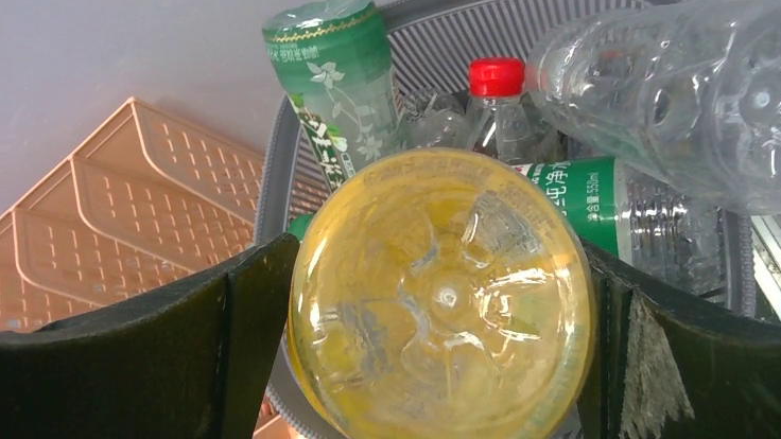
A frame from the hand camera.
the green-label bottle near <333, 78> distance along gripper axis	11 centimetres
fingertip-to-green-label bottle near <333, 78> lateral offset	5 centimetres left
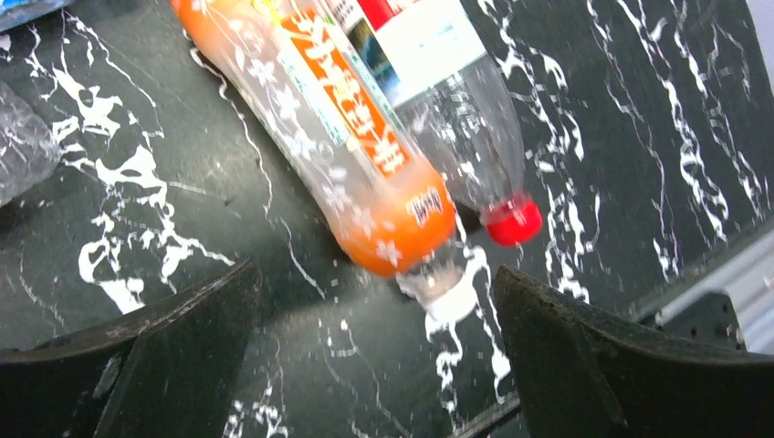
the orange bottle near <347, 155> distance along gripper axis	6 centimetres
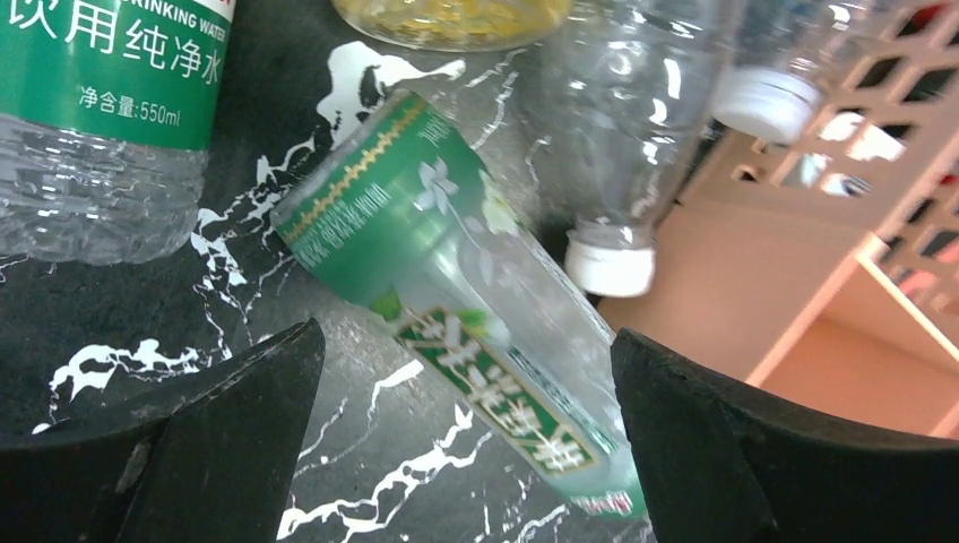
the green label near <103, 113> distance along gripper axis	2 centimetres
